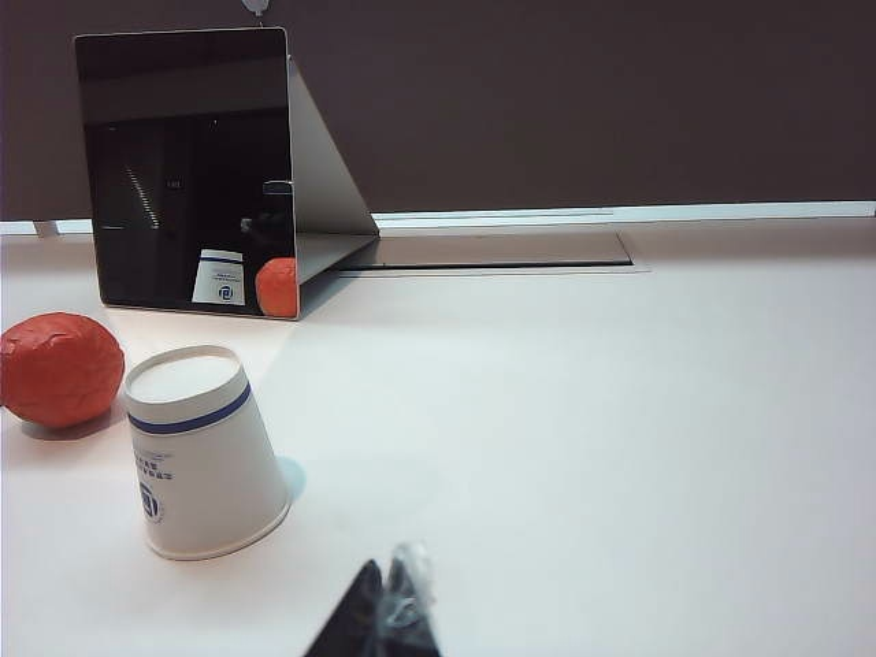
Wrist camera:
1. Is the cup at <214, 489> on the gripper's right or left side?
Going by the photo, left.
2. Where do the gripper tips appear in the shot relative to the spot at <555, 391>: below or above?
In the shot, the gripper tips are below the spot at <555, 391>.
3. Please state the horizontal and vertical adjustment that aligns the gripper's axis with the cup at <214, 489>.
Aligning the claw with the cup at <214, 489> in the end effector's frame takes 10.4 cm to the left and 13.8 cm down.
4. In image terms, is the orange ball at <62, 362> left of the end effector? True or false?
true
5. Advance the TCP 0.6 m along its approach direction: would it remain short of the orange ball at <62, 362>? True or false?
false
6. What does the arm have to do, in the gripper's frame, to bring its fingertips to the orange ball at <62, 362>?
Go 22.7 cm to the left, 13.3 cm down and 24.3 cm forward.
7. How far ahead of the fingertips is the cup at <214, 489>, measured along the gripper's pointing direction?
Around 14.7 cm to go.
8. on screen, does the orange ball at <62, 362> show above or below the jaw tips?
In the photo, the orange ball at <62, 362> is above the jaw tips.
